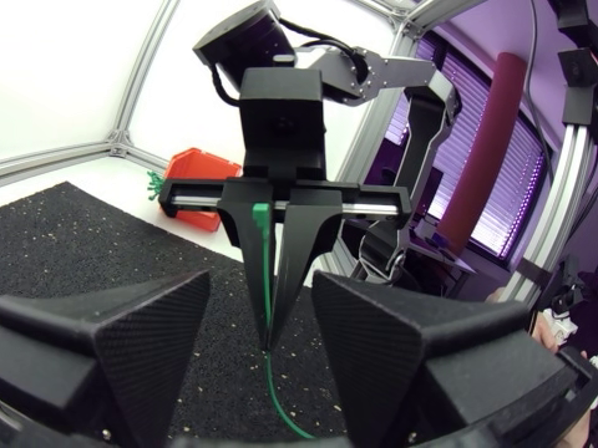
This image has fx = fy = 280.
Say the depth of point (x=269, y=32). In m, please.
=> 0.156
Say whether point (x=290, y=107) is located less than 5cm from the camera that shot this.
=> no
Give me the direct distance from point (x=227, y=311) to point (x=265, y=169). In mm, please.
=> 259
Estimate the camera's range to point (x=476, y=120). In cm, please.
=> 250.3
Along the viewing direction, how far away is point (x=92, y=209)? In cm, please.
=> 39.4
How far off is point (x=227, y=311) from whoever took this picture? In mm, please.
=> 358
